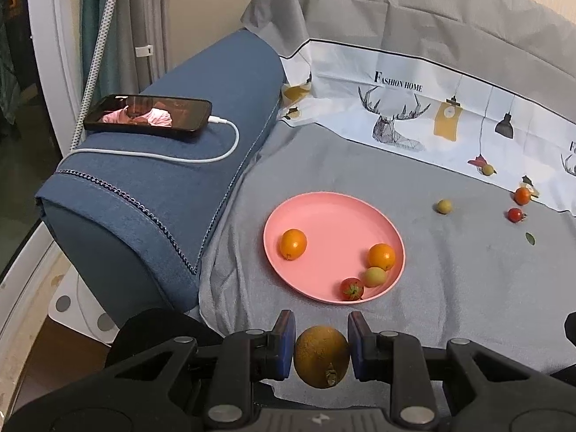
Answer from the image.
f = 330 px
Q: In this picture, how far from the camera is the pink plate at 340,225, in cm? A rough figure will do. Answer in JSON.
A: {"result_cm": 50}
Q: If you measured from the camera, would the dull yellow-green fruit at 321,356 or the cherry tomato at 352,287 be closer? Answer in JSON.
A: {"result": "dull yellow-green fruit"}
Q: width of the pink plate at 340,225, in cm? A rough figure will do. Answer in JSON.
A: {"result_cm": 20}
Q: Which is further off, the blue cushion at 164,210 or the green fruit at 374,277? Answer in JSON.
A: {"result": "green fruit"}
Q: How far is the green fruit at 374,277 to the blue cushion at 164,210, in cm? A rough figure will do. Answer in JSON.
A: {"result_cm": 27}
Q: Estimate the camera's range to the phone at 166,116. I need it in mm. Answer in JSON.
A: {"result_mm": 342}
